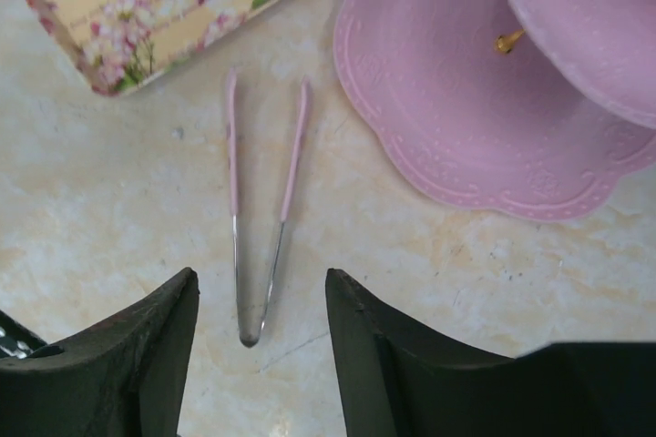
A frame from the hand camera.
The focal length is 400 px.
> For the quickest grab of the floral tray seen at (125, 38), should the gripper parked at the right or left edge of the picture be used?
Left
> Would the floral tray seen at (125, 38) be on the right or left hand side of a person facing the camera head-on?
Right
